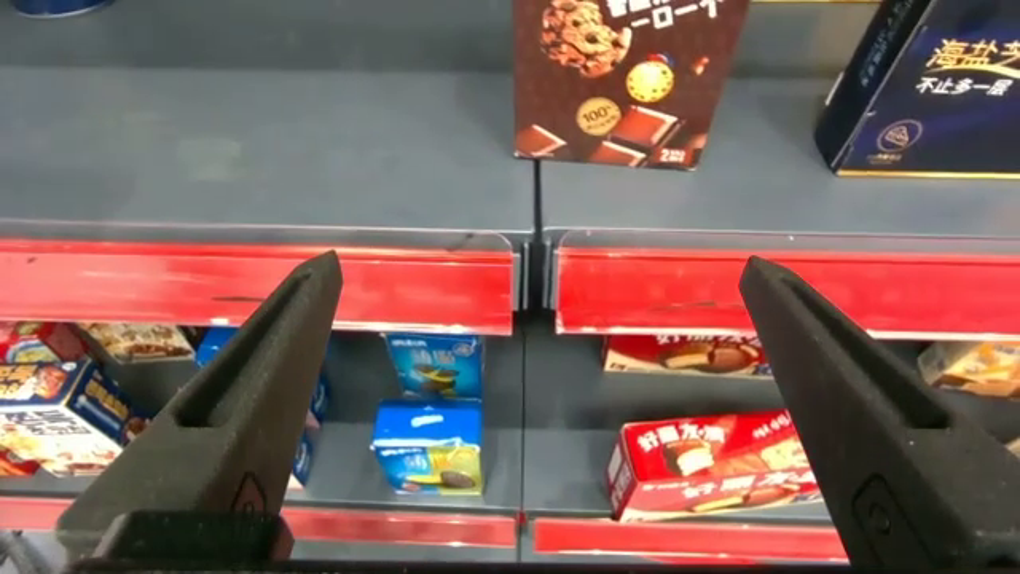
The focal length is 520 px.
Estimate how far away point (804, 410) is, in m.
0.097
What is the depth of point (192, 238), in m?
0.235
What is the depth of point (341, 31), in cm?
34.7
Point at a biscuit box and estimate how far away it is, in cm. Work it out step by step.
Location: (622, 80)
Edges: (513, 85), (724, 85)
Size in pixels = 724 - 513 = 211 px
True size ≈ 9.2 cm
Depth = focal length · true size / size in pixels = 520 · 9.2 / 211 = 22.7 cm
